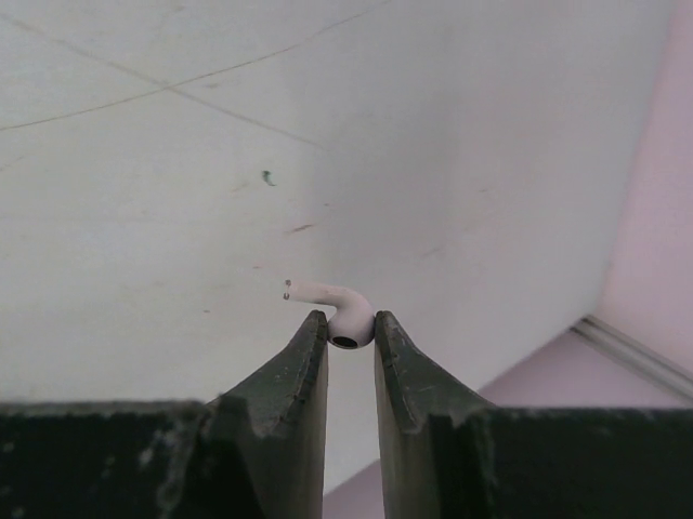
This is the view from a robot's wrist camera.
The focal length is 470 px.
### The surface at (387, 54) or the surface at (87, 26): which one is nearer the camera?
The surface at (387, 54) and the surface at (87, 26) differ in depth, and the closer of them is the surface at (87, 26).

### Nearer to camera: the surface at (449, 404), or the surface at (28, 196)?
Checking the surface at (449, 404) against the surface at (28, 196), the one with less depth is the surface at (449, 404).

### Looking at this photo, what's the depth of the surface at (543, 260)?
The distance between the lens and the surface at (543, 260) is 52.9 cm.

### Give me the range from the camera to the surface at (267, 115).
The estimated depth of the surface at (267, 115) from the camera is 27.5 cm.

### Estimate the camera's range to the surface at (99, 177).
The camera is separated from the surface at (99, 177) by 24.1 cm.

